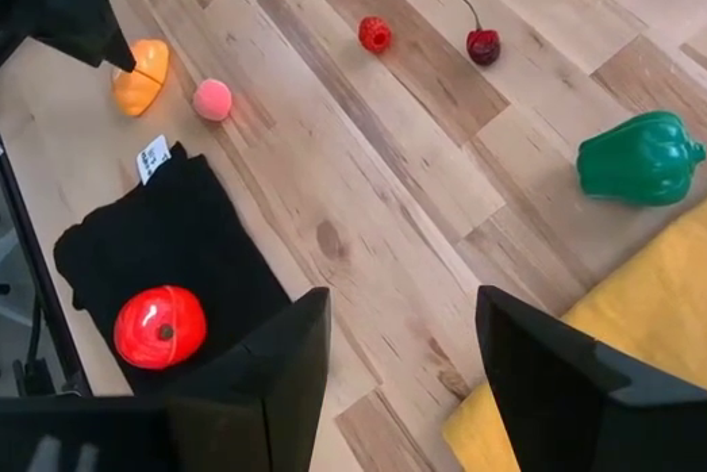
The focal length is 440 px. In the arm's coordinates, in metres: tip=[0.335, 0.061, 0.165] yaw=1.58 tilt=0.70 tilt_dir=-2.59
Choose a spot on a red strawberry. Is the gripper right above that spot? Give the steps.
Red strawberry: pixel (376, 34)
Spot straight below the gripper: (501, 319)
Gap right in the picture ≈ -0.070 m
Gap up in the picture ≈ 0.200 m
Picture right, in the arm's axes = (cos(yaw), sin(yaw)) = (cos(1.58), sin(1.58)) = (-0.009, 1.000)
Picture up, in the arm's axes = (-sin(yaw), cos(yaw)) = (-1.000, -0.009)
Move = gap right × picture right + gap up × picture up = -0.070 × (-0.009, 1.000) + 0.200 × (-1.000, -0.009) = (-0.199, -0.072) m
Target = tip + move = (0.335, 0.061) + (-0.199, -0.072) = (0.136, -0.011) m
Length of the move = √((-0.199)² + (-0.072)²) = 0.212 m
Lined up (within 0.02 m)? 0.212 ≥ 0.02, so no
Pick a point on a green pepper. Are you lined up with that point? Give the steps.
Green pepper: pixel (637, 161)
Spot straight below the gripper: (501, 319)
Gap right in the picture ≈ 0.076 m
Gap up in the picture ≈ 0.075 m
Picture right, in the arm's axes = (cos(yaw), sin(yaw)) = (cos(1.58), sin(1.58)) = (-0.009, 1.000)
Picture up, in the arm's axes = (-sin(yaw), cos(yaw)) = (-1.000, -0.009)
Move = gap right × picture right + gap up × picture up = 0.076 × (-0.009, 1.000) + 0.075 × (-1.000, -0.009) = (-0.076, 0.075) m
Target = tip + move = (0.335, 0.061) + (-0.076, 0.075) = (0.259, 0.136) m
Length of the move = √((-0.076)² + 0.075²) = 0.107 m
Lined up (within 0.02 m)? 0.107 ≥ 0.02, so no
